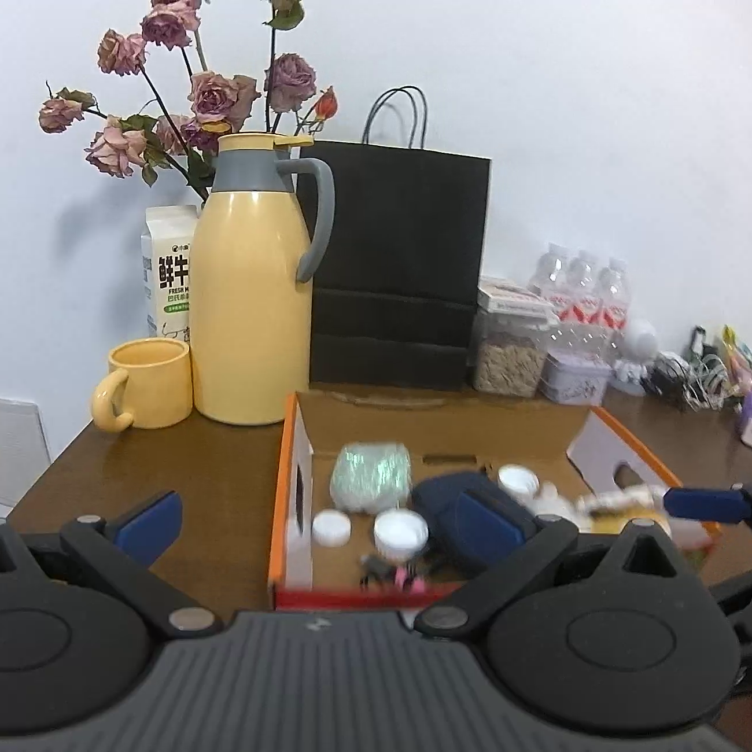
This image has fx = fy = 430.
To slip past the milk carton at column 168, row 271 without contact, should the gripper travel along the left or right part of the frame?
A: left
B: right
B: right
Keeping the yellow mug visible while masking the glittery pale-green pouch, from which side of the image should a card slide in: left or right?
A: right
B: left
A: right
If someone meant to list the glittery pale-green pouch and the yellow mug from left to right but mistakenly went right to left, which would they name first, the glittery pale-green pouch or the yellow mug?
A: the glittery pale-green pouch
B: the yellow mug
A: the glittery pale-green pouch
